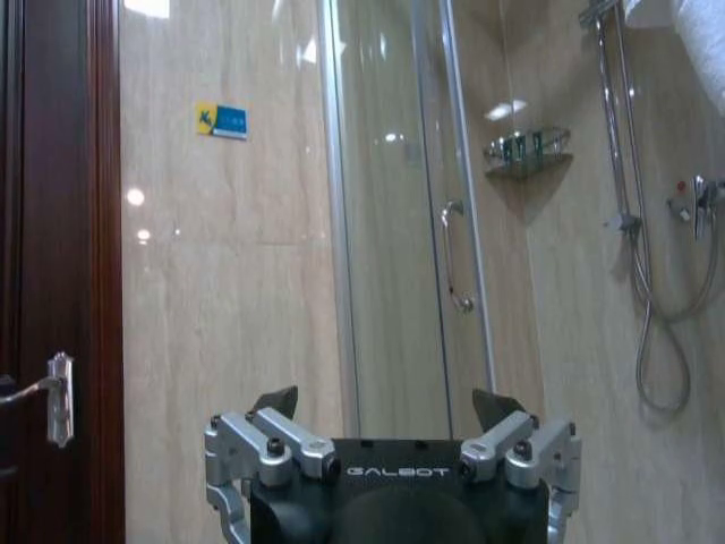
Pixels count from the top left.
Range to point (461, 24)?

148.6 centimeters

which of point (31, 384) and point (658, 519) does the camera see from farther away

point (658, 519)

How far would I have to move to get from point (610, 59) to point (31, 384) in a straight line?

178.4 centimeters

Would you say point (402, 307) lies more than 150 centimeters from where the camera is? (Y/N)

N

